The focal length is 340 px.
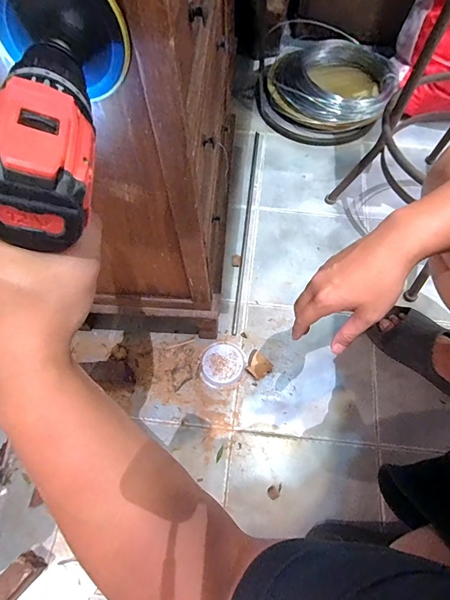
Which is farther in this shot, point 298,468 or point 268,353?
point 268,353

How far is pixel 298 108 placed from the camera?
1.106 metres

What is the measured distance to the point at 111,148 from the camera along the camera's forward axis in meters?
0.387

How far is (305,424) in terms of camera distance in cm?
68.9

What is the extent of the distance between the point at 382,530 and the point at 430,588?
1.646 feet

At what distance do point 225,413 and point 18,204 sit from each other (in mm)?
611

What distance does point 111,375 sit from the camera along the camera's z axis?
69.5 centimetres

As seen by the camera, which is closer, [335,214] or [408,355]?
[408,355]

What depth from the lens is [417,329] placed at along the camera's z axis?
0.745m

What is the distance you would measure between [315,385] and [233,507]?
298 mm

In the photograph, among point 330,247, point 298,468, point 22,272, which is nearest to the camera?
point 22,272

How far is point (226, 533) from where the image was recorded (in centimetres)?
24.7

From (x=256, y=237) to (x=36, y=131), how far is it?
2.549ft

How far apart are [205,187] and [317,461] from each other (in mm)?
553

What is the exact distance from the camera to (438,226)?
1.085 feet

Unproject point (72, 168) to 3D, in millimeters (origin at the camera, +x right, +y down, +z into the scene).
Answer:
(-77, -66, 191)

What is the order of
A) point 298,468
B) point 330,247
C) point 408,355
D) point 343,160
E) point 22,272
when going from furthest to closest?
1. point 343,160
2. point 330,247
3. point 408,355
4. point 298,468
5. point 22,272

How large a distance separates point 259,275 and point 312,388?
0.313 m

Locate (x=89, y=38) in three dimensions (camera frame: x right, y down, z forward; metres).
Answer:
(-0.099, -0.191, 0.285)

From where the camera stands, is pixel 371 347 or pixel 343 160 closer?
pixel 371 347

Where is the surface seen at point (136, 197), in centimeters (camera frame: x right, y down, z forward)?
(-10.5, -12.0, 44.2)

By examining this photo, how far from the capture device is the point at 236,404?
71.7 cm

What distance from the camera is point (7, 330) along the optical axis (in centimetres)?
21.0
